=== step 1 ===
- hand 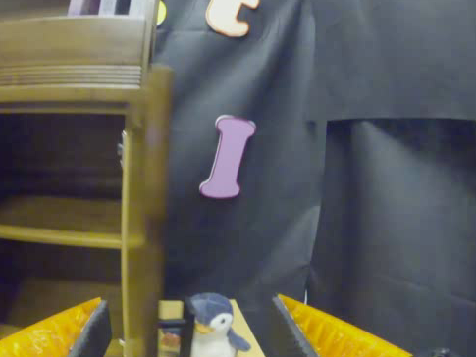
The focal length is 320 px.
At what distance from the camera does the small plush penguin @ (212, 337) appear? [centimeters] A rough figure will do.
55cm
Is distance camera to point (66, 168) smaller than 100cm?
Yes
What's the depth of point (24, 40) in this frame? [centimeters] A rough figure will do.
33cm
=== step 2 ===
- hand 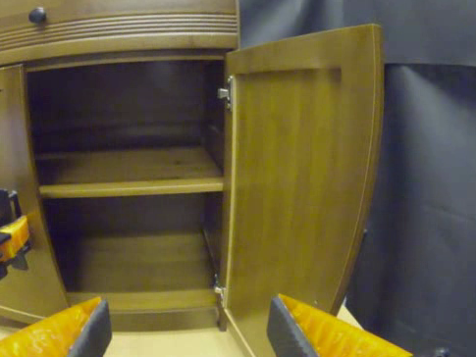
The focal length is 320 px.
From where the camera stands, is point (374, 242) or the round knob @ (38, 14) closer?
The round knob @ (38, 14)
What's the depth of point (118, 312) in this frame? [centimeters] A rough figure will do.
51cm
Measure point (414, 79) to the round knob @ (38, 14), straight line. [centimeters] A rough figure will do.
89cm
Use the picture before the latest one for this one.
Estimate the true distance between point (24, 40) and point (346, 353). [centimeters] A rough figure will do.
52cm
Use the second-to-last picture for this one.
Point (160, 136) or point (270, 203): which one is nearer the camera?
Point (160, 136)
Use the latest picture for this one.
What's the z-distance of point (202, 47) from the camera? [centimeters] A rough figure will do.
39cm
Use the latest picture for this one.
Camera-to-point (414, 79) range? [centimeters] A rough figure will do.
75cm
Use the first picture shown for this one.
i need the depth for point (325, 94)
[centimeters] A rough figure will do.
99cm
